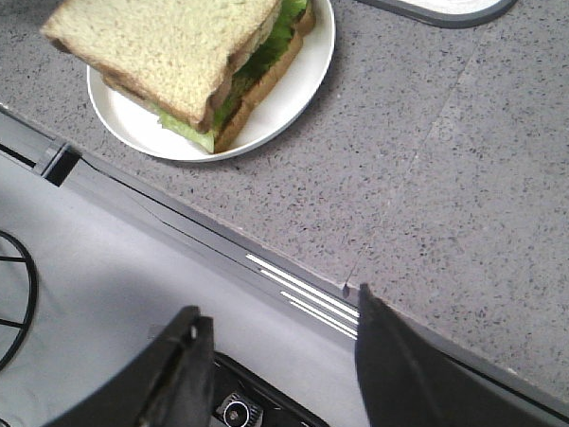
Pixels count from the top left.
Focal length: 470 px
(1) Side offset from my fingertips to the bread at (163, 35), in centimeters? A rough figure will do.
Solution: left by 7 centimeters
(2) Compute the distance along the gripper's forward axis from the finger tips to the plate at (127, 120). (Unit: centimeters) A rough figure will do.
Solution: 24 centimeters
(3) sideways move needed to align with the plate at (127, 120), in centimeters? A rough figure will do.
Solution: left by 11 centimeters
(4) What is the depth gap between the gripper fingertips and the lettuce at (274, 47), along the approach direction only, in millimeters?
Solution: 231 millimeters
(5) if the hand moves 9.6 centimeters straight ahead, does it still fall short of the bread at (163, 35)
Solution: yes
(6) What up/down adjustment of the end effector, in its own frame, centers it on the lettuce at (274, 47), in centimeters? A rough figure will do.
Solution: up by 6 centimeters
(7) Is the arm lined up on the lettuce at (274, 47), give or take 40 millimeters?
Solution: no
